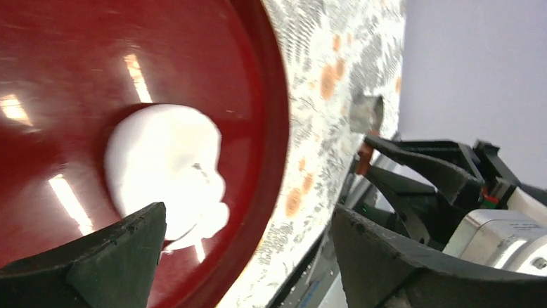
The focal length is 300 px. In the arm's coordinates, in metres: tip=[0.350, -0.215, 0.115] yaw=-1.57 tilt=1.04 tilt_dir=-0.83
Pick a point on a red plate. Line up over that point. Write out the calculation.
Red plate: pixel (48, 84)
Spot straight below the gripper: (148, 180)
Error right in the picture: about -0.046 m
Error up in the picture: about 0.061 m
Picture right, in the arm's axes = (cos(yaw), sin(yaw)) = (cos(-1.57), sin(-1.57)) = (0.001, -1.000)
Picture up, in the arm's axes = (-sin(yaw), cos(yaw)) = (1.000, 0.001)
Move = error right * picture right + error up * picture up = -0.046 * (0.001, -1.000) + 0.061 * (1.000, 0.001) = (0.061, 0.046) m
Target = tip + move = (0.350, -0.215) + (0.061, 0.046) = (0.411, -0.169) m
Length of the move = sqrt(0.061^2 + 0.046^2) = 0.076 m
Lined up before moving (within 0.02 m)? 0.076 >= 0.02, so no
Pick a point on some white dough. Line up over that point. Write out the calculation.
White dough: pixel (162, 150)
Spot straight below the gripper: (148, 180)
Error right in the picture: about 0.013 m
Error up in the picture: about 0.018 m
Picture right, in the arm's axes = (cos(yaw), sin(yaw)) = (cos(-1.57), sin(-1.57)) = (0.001, -1.000)
Picture up, in the arm's axes = (-sin(yaw), cos(yaw)) = (1.000, 0.001)
Move = error right * picture right + error up * picture up = 0.013 * (0.001, -1.000) + 0.018 * (1.000, 0.001) = (0.018, -0.013) m
Target = tip + move = (0.350, -0.215) + (0.018, -0.013) = (0.368, -0.228) m
Length of the move = sqrt(0.018^2 + (-0.013)^2) = 0.022 m
Lined up before moving (within 0.02 m)? 0.022 >= 0.02, so no
